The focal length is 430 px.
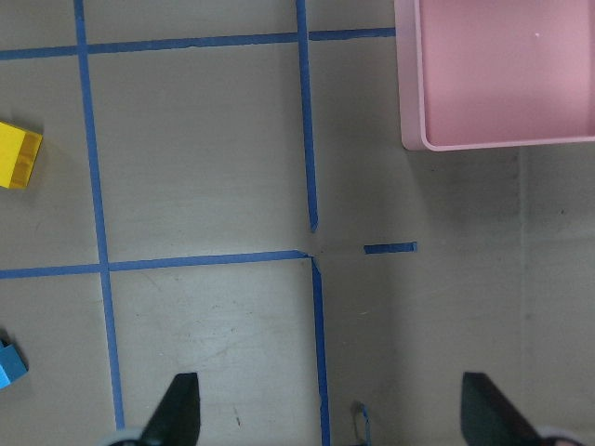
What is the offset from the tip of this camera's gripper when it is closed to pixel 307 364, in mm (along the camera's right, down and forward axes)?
(-5, 108, 341)

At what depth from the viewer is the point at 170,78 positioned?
1.538ft

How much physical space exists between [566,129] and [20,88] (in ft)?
1.985

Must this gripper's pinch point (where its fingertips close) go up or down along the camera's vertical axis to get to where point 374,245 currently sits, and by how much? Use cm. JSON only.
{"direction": "up", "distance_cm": 3.2}

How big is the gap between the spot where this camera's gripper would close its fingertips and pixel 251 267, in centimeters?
33.6

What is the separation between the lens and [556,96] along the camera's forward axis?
0.477 metres

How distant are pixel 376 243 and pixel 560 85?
0.882 ft

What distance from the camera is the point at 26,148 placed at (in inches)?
18.04

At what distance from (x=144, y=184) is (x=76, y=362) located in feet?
0.730

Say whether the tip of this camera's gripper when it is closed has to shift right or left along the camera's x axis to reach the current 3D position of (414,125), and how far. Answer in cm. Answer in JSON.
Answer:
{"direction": "right", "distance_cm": 10.0}

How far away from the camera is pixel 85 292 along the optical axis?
1.603ft

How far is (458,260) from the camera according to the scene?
49.4 centimetres

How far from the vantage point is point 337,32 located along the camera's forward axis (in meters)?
0.468

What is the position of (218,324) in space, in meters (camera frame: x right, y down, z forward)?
(-0.095, 0.118, 0.495)

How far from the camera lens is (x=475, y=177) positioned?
19.11 inches

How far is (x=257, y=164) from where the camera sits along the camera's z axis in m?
0.479

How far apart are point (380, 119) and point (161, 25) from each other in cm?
25.9

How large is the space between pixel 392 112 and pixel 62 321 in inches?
17.41

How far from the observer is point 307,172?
18.94 inches

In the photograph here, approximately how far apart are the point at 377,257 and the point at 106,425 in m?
0.374

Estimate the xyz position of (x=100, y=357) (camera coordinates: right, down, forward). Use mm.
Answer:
(-232, 156, 496)

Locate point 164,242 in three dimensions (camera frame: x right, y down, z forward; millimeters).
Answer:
(-155, 22, 485)
